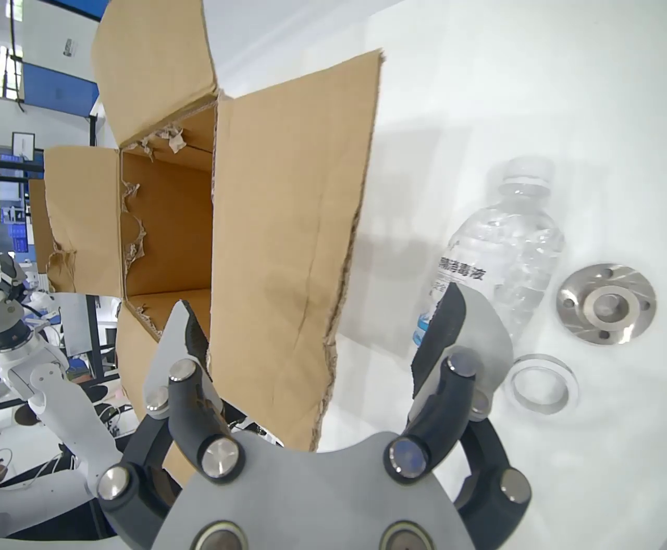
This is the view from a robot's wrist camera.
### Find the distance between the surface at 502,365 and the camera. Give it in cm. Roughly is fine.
roughly 7 cm

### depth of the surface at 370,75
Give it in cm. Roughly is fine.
roughly 10 cm

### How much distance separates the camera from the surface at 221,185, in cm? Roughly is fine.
roughly 18 cm

